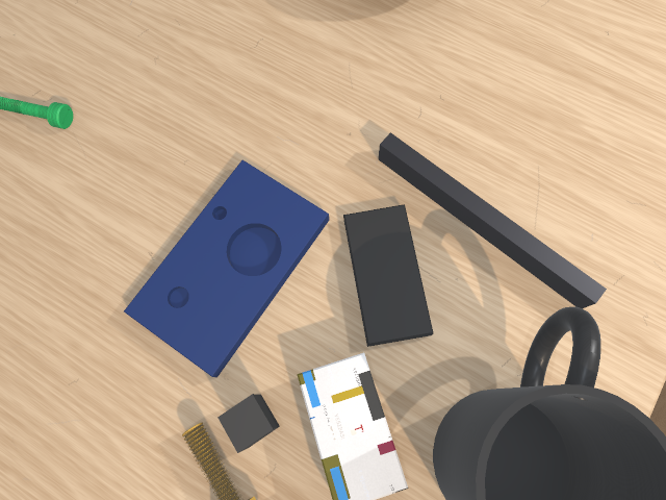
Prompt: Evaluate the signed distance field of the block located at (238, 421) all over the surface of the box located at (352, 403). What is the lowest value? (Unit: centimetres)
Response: 2

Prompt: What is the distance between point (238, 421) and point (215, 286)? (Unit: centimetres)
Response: 7

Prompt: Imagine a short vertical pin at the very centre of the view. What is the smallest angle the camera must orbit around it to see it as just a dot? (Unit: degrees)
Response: 16

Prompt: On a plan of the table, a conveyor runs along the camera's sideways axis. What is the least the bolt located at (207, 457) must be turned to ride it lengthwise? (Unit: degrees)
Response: 57

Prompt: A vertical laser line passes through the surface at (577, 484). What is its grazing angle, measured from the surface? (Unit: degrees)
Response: 0

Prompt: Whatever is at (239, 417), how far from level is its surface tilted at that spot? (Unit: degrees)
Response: 0

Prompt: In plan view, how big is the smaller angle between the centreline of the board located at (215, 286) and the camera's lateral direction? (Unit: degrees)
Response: 56

